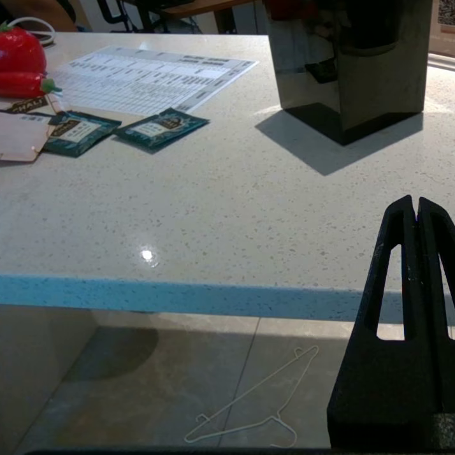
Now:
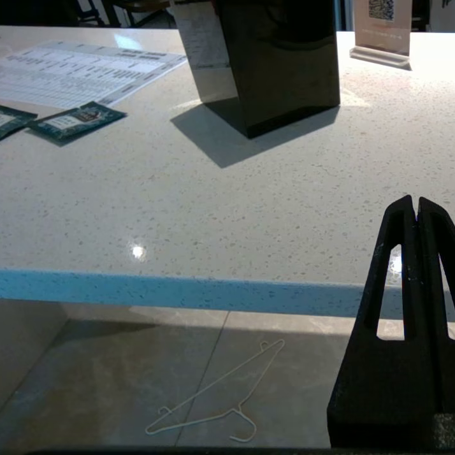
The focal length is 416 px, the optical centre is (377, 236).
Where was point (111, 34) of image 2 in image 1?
[167, 40]
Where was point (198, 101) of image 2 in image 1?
[278, 106]
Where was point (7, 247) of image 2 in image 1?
[131, 258]
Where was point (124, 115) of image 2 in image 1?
[206, 121]
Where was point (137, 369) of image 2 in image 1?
[172, 377]
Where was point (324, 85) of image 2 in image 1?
[412, 92]
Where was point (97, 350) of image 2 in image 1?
[130, 358]
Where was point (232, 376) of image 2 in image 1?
[268, 383]
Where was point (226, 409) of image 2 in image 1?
[265, 417]
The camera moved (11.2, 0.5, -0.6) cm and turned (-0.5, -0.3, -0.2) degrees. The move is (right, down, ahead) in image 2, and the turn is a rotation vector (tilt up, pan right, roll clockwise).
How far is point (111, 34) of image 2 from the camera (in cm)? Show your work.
Same point in image 1: (167, 40)
Lens distortion: small
With the camera's turn undone = (167, 40) rotated by (0.5, 0.3, 0.2) degrees = (170, 35)
Parallax in x = 170 - 111 = 59 px
Pixels from centre = 170 - 377 = -207 px
Depth = (focal length · move right - pixels from centre · move ahead) / parallax = (416 · 11.2 - (-207) · (-0.6)) / 59 = (4659.2 - 124.2) / 59 = 4535 / 59 = 76.9 cm
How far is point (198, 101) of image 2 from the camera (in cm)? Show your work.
Same point in image 1: (278, 106)
Lens distortion: small
With the camera's turn undone = (278, 106) rotated by (0.5, 0.3, 0.2) degrees = (280, 102)
Parallax in x = 280 - 198 = 82 px
Pixels from centre = 280 - 377 = -97 px
Depth = (focal length · move right - pixels from centre · move ahead) / parallax = (416 · 11.2 - (-97) · (-0.6)) / 82 = (4659.2 - 58.2) / 82 = 4601 / 82 = 56.1 cm
